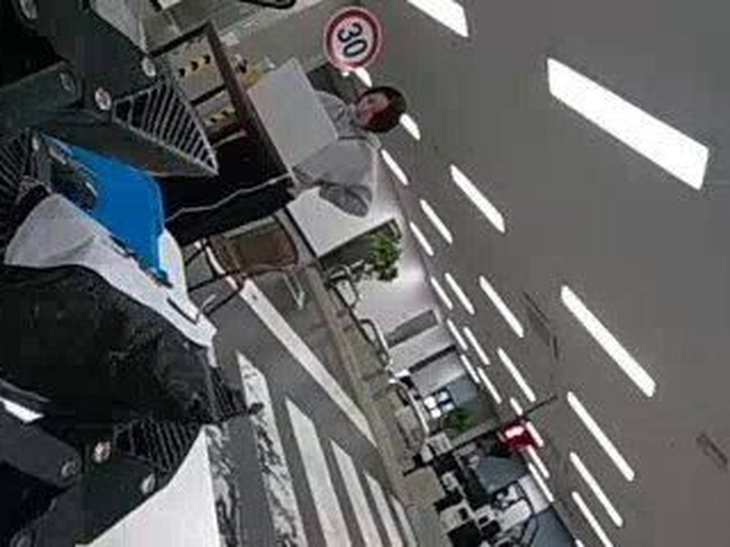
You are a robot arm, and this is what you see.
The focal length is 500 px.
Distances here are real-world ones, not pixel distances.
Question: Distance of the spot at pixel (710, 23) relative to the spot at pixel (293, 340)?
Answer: 426.9 cm

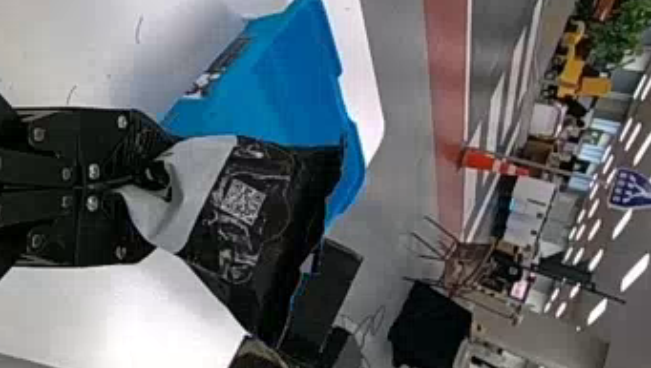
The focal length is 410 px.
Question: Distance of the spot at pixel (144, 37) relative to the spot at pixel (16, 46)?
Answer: 10.0 cm

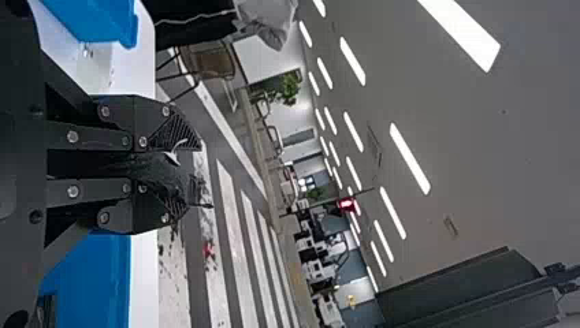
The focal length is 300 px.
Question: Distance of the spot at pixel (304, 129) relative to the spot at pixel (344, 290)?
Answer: 505.8 cm

